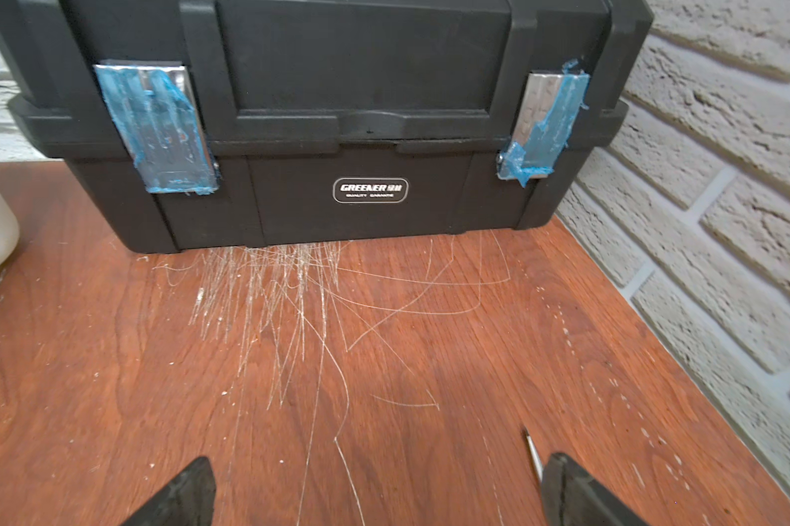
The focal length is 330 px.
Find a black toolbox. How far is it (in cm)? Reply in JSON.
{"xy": [356, 93], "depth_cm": 20.3}
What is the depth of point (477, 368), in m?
0.23
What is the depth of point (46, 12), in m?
0.15
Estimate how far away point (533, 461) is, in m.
0.19
